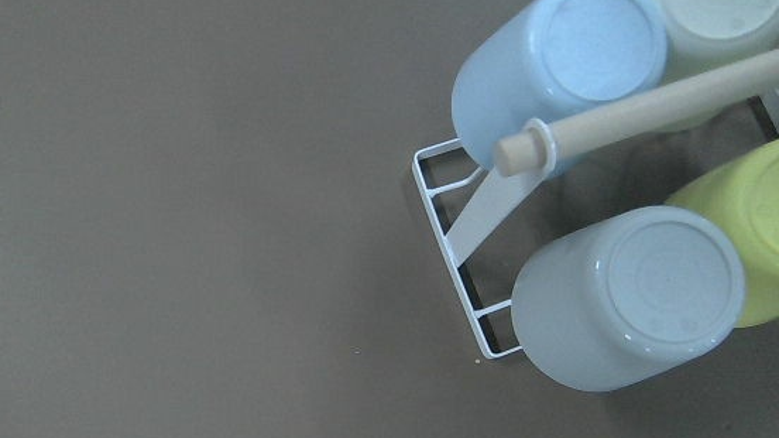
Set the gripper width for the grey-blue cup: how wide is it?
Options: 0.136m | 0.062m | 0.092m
0.062m
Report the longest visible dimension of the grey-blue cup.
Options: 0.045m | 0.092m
0.092m
